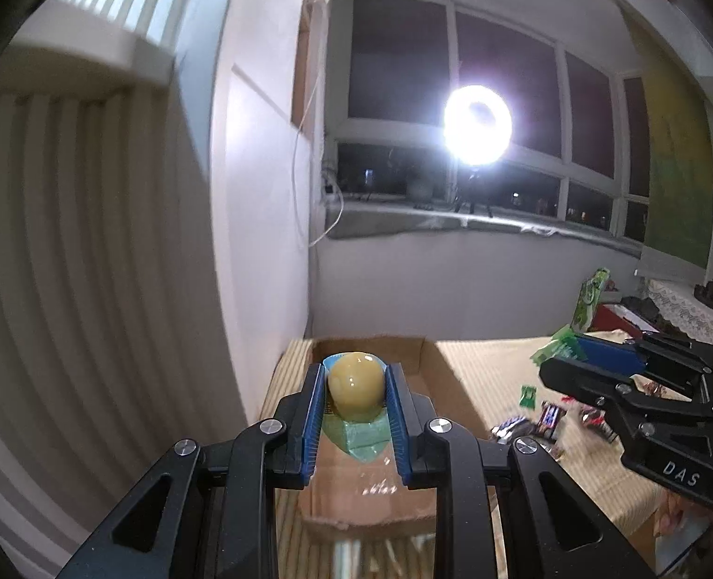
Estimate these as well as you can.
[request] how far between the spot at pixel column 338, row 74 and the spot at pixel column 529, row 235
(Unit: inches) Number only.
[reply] 49.0
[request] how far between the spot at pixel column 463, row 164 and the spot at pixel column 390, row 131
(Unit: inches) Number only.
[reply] 17.7
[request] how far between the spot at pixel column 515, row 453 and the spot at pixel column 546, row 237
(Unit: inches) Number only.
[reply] 40.1
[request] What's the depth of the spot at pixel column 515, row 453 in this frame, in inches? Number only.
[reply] 2.4
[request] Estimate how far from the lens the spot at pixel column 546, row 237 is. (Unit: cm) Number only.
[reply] 83.7
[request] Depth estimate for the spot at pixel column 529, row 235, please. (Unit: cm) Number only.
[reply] 83.3
